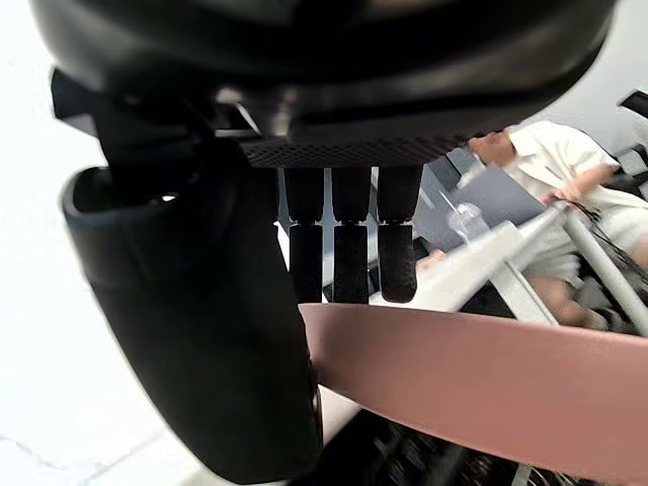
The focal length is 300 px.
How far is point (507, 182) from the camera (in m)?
0.902
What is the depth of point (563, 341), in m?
0.062
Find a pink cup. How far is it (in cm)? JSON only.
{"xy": [486, 363], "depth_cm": 6.7}
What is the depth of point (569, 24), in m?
0.042
